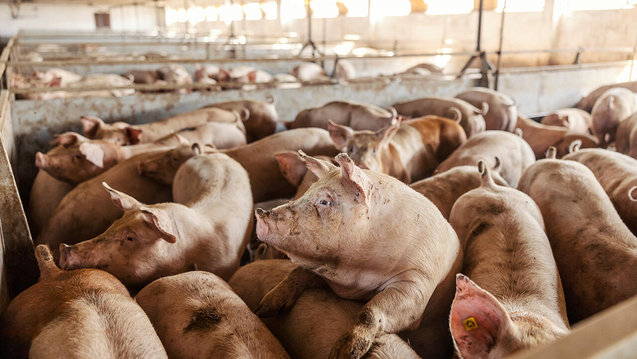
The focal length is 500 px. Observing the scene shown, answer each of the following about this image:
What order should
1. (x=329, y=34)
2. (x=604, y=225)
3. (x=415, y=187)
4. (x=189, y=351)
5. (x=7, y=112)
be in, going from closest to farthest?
(x=189, y=351), (x=604, y=225), (x=415, y=187), (x=7, y=112), (x=329, y=34)

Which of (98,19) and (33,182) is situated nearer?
(33,182)

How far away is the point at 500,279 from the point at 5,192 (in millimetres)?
2521

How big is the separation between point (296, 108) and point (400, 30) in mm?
15620

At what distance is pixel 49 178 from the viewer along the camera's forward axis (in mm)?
4367

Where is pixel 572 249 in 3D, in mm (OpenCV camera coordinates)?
(1369, 375, 2693)

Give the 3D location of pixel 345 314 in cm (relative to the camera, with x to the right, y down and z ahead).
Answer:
(12, 60, 221)

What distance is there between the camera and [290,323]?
7.44 ft

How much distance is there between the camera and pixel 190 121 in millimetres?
5473

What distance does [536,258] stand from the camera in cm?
239

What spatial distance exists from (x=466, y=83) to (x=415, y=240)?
5924 mm

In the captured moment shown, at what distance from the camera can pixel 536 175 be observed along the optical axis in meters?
3.42

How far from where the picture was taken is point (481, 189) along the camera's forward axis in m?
3.02

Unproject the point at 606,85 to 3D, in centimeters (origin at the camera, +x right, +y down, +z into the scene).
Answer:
(500, -163, 866)

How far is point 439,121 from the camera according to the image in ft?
17.8

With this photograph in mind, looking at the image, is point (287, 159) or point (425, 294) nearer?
point (425, 294)

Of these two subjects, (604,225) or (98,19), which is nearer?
(604,225)

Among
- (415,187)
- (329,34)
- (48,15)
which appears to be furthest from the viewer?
(48,15)

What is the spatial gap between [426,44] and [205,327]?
63.1 ft

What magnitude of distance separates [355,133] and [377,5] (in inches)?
775

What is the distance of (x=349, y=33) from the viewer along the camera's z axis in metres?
23.1

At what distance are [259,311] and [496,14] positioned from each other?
1757 cm

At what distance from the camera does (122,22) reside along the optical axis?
36188mm
